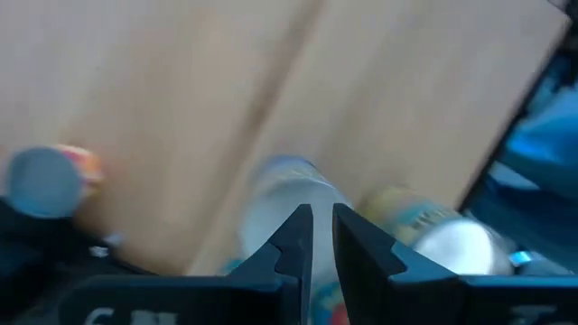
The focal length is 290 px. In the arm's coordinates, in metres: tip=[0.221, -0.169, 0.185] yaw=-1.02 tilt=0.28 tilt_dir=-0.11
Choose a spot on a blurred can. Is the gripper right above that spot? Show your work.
Blurred can: pixel (288, 200)
Going straight down, the gripper lands at: (293, 187)
Offset right in the image ~ -0.003 m
Offset up in the image ~ -0.006 m
Image right, in the arm's axes = (cos(yaw), sin(yaw)) = (cos(-1.02), sin(-1.02)) = (0.523, -0.852)
Image up, in the arm's axes = (-sin(yaw), cos(yaw)) = (0.852, 0.523)
Move = offset right * image right + offset up * image up = -0.003 * (0.523, -0.852) + (-0.006) * (0.852, 0.523) = (-0.007, -0.001) m
New position = tip + move = (0.221, -0.169) + (-0.007, -0.001) = (0.214, -0.170) m
Length of the move = sqrt((-0.007)**2 + (-0.001)**2) = 0.007 m
Lined up (within 0.02 m)? 0.007 < 0.02, so yes
